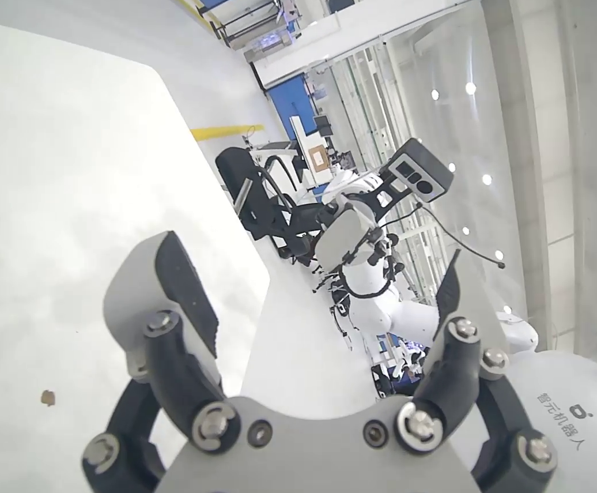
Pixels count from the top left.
### Tell me if the point at <476, 67> is nearer to the camera than 8.6 metres.
Options: Yes | No
Yes

### Of the point at <246, 64> and the point at <333, 398>, which sits deeper in the scene?
Options: the point at <333, 398> | the point at <246, 64>
the point at <246, 64>

### How far is the point at <210, 73> from me, looking through this camera?
Options: 3.2 metres | 4.7 metres
3.2 metres

### In the actual world, the point at <181, 425> is how far from the point at <61, 24>?
Options: 1.0 metres | 2.1 metres | 0.4 metres | 4.6 metres
2.1 metres

